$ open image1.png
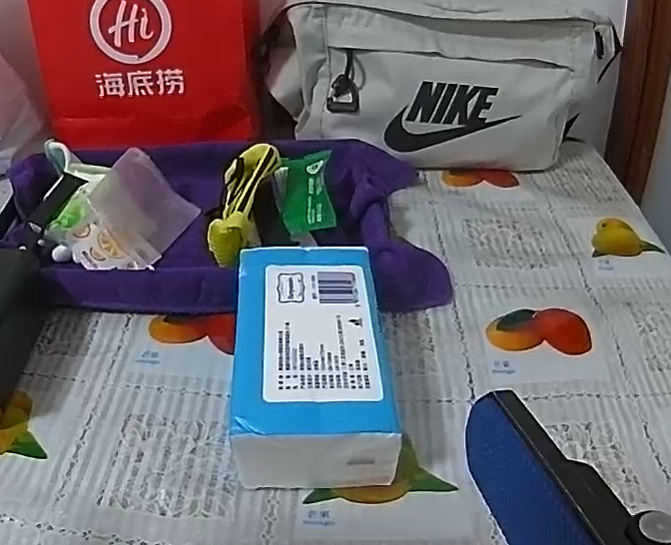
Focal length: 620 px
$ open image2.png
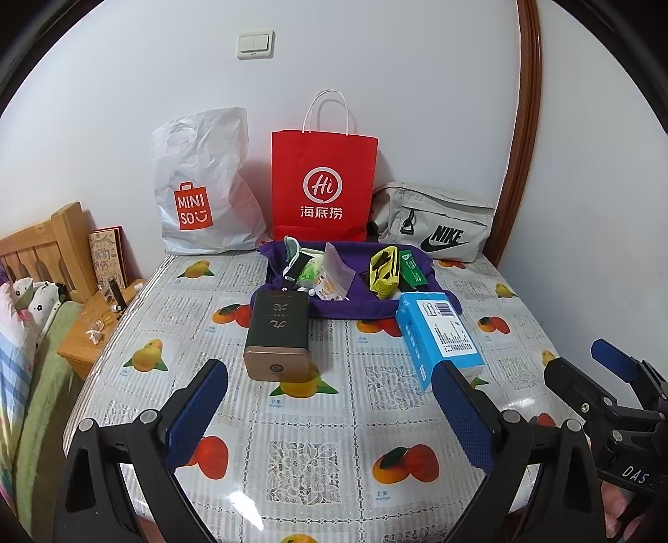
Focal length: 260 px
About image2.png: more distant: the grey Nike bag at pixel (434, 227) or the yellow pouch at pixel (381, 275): grey Nike bag
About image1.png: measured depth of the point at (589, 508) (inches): 3.3
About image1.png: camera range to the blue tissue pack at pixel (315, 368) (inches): 13.2
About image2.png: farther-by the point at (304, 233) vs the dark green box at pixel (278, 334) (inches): 11.4
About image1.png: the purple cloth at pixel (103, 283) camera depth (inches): 16.8
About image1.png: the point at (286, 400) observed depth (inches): 12.5
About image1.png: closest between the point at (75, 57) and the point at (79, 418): point at (79, 418)
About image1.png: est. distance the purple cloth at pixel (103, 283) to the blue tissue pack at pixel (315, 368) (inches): 7.4
